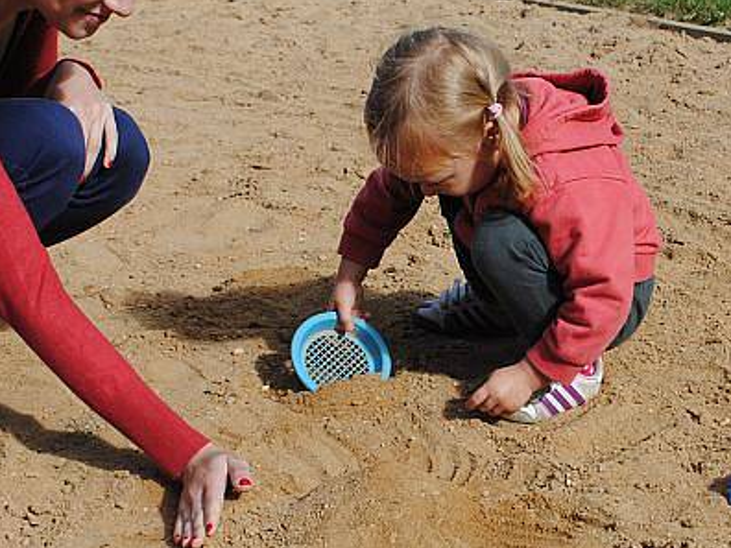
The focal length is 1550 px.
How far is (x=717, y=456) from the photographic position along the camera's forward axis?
10.3 ft

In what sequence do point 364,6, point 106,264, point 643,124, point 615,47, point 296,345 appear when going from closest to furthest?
point 296,345
point 106,264
point 643,124
point 615,47
point 364,6

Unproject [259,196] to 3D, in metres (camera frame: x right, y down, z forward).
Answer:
(-0.34, -0.25, 4.92)

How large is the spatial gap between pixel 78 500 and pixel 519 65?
12.4 ft

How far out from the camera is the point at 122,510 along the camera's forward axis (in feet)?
9.83

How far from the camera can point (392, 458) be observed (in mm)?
3172

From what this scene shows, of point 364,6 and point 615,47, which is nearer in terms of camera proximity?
point 615,47

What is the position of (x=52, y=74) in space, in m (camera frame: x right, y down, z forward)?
(-0.73, -0.46, 3.61)

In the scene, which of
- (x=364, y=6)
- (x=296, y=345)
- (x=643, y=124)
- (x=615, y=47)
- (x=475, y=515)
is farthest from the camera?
(x=364, y=6)

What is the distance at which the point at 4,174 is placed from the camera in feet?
9.30

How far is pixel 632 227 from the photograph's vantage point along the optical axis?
10.7 ft

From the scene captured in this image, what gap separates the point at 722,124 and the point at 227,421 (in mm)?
2773

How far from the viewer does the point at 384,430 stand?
330cm

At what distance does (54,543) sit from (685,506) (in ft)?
3.89

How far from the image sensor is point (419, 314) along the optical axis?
3873mm

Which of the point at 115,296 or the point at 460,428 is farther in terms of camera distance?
the point at 115,296

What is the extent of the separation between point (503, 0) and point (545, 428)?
4.80 metres

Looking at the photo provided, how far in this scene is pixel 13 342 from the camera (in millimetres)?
3856

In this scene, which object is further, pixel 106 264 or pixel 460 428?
pixel 106 264

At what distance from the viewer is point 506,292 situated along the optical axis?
3281mm

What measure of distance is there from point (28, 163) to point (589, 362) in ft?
4.09

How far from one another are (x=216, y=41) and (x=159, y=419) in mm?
4590

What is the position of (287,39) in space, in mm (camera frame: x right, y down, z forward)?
(-361, -1080, 7141)
